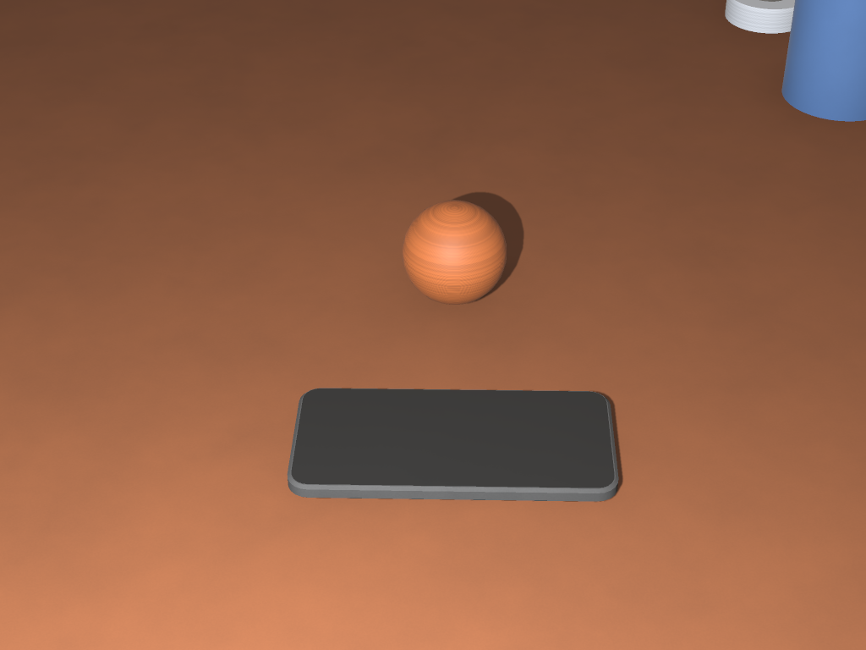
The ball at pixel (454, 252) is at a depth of 76.4 cm.
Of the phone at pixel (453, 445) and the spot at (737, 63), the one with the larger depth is the spot at (737, 63).
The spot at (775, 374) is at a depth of 75.0 cm.
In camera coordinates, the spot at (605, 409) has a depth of 71.5 cm.
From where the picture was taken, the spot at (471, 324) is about 78.7 cm away.
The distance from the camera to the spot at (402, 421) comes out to 70.9 cm.
